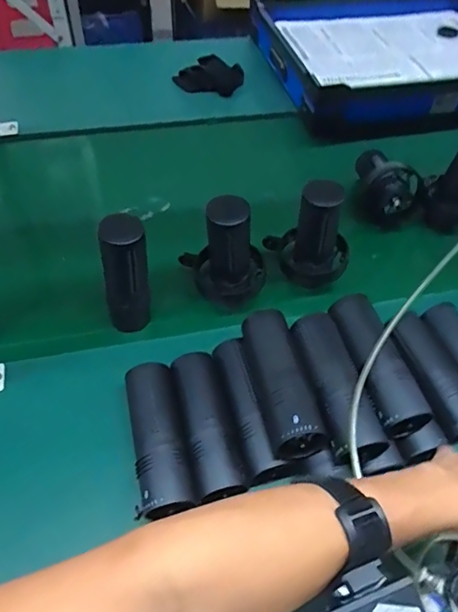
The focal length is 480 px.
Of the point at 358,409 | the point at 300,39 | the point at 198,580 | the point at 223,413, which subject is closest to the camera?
the point at 198,580

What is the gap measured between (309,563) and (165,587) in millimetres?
89

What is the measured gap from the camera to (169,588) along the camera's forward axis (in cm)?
25.3

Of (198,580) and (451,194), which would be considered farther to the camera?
(451,194)

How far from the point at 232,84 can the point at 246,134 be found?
0.49 meters

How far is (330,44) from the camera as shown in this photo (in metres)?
1.16

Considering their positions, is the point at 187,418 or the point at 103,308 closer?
the point at 187,418

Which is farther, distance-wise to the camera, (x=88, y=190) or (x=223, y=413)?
(x=88, y=190)

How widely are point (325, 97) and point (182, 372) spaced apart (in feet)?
2.17

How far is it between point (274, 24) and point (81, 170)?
2.396 feet

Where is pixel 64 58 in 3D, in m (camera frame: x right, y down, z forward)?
(-0.382, -0.574, 1.128)

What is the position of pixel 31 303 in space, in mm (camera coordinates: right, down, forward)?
(-280, -4, 686)

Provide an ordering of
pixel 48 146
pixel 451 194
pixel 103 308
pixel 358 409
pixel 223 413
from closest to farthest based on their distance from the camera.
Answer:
pixel 358 409
pixel 223 413
pixel 103 308
pixel 451 194
pixel 48 146

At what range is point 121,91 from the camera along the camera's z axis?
1234 millimetres

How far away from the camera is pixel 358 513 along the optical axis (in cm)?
31.2

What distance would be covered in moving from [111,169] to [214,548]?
1.47 metres

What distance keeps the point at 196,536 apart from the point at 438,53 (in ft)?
4.25

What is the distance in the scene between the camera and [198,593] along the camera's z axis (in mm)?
263

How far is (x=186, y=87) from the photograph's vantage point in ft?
3.45

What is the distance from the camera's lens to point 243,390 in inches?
21.68

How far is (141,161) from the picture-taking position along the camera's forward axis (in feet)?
5.26

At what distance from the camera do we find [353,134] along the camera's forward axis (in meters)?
1.07

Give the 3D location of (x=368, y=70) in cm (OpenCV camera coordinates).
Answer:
(32.3, -54.6, 112.4)
